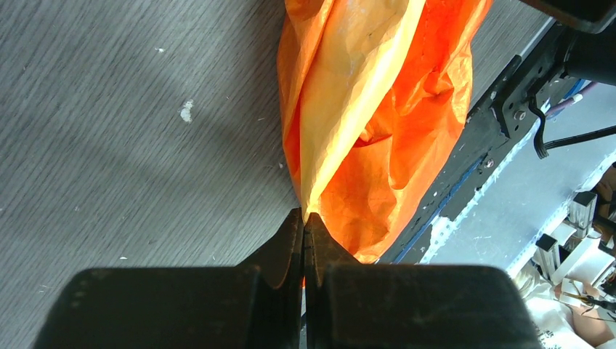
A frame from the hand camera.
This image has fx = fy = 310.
**Question:** what is distance of point column 265, row 154 to the camera
(A) 6.9 inches
(B) 2.8 inches
(C) 10.8 inches
(D) 4.4 inches
**Answer:** A

**Question:** what is distance of point column 597, row 84 to the camera
(A) 29.6 inches
(B) 15.4 inches
**Answer:** B

**Question:** what is distance of point column 118, row 234 to the camera
(A) 59.2 inches
(B) 6.0 inches
(C) 12.8 inches
(D) 27.6 inches
**Answer:** B

**Question:** what is distance of point column 595, row 64 to the camera
(A) 20.1 inches
(B) 10.4 inches
**Answer:** B

**Question:** what is distance of point column 21, row 321 to the camera
(A) 10.8 inches
(B) 5.8 inches
(C) 20.1 inches
**Answer:** B

